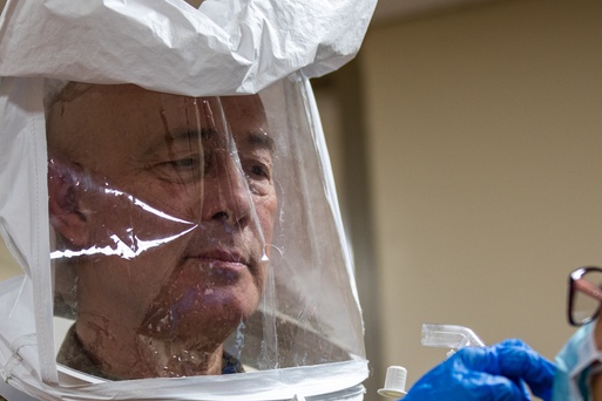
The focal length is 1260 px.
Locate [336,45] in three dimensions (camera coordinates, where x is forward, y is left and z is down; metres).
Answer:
(1.67, -0.05, -0.20)

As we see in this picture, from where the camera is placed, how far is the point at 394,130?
10.7 feet

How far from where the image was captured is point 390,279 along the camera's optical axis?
10.4 ft

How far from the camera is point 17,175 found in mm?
1536

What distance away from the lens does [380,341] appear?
10.3 ft

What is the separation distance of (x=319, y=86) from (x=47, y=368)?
6.66 ft

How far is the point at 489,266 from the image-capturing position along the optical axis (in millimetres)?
3086

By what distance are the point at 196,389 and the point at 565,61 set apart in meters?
1.86

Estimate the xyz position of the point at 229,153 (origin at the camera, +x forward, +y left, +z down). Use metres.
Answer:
(1.63, 0.09, -0.06)

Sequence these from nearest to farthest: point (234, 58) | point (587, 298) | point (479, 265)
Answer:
point (587, 298) < point (234, 58) < point (479, 265)

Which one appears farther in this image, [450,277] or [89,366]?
[450,277]

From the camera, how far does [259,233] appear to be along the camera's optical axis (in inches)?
65.1

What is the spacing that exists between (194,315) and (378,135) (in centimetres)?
176

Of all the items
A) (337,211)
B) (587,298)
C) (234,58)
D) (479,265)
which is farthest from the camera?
(479,265)

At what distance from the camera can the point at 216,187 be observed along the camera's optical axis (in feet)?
5.30

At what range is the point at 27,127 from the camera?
154cm

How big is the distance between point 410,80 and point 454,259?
48 centimetres

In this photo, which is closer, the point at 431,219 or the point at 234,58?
the point at 234,58

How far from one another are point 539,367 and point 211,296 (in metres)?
0.48

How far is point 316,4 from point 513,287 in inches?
60.9

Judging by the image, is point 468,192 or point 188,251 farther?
point 468,192

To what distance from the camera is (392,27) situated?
3.30 meters

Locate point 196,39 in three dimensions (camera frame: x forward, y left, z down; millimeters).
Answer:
(1501, 124, -190)
